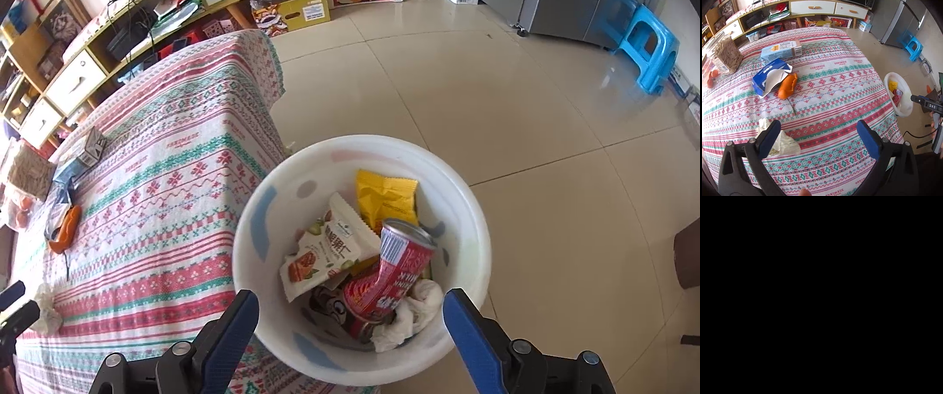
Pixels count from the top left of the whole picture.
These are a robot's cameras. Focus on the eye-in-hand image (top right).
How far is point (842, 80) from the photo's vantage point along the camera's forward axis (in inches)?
9.13

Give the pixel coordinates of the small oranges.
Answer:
[715,73]

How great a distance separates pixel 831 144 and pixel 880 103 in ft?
0.58

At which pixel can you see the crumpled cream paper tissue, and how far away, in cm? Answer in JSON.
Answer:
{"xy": [783, 141], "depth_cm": 12.1}

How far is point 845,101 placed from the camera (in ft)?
0.69

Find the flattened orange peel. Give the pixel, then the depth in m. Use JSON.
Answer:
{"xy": [788, 86], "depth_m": 0.193}

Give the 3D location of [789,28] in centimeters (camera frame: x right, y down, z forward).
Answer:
(-35.1, -79.2, 85.8)

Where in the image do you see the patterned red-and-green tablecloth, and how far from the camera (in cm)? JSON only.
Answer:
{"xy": [830, 84], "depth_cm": 22.3}

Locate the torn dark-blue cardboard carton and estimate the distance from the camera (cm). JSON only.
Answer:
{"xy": [769, 76], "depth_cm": 18.9}

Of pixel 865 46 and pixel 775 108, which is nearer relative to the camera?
pixel 775 108

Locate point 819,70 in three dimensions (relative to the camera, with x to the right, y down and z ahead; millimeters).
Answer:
(2, -66, 241)

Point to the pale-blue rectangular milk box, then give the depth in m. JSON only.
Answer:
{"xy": [782, 50], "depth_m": 0.215}

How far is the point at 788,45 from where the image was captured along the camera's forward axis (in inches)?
8.92

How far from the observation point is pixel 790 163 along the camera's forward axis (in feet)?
0.47

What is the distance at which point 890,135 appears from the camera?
17.5cm

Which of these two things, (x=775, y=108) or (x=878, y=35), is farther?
(x=878, y=35)

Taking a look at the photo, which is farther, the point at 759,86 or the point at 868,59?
the point at 868,59

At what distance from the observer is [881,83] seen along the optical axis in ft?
0.81

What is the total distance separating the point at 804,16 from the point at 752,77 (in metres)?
0.97

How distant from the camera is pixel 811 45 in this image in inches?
11.05

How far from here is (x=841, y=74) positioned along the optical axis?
9.45 inches

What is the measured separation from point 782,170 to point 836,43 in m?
0.40

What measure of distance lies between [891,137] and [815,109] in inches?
8.79
